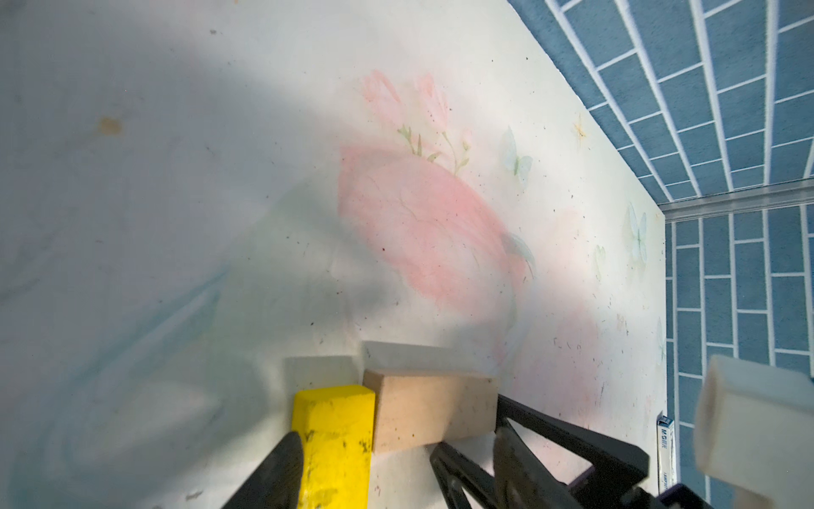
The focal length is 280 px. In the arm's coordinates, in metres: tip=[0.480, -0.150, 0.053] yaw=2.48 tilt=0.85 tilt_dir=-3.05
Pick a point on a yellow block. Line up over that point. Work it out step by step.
Yellow block: at (335, 440)
Going straight down, the gripper lands at: (358, 411)
Offset right in the picture ≈ -0.009 m
Offset up in the picture ≈ -0.007 m
Picture right, in the arm's axes = (cos(yaw), sin(yaw)) = (cos(2.48), sin(2.48)) = (-0.789, 0.614)
Picture up, in the arm's axes = (-sin(yaw), cos(yaw)) = (-0.614, -0.789)
Move = offset right × picture right + offset up × picture up = -0.009 × (-0.789, 0.614) + (-0.007) × (-0.614, -0.789) = (0.011, 0.000) m
New position = tip + move = (0.480, -0.150) + (0.011, 0.000) = (0.491, -0.150) m
Distance to move = √(0.011² + 0.000²) = 0.011 m
Lined up before the move (within 0.02 m)? 0.011 < 0.02, so yes
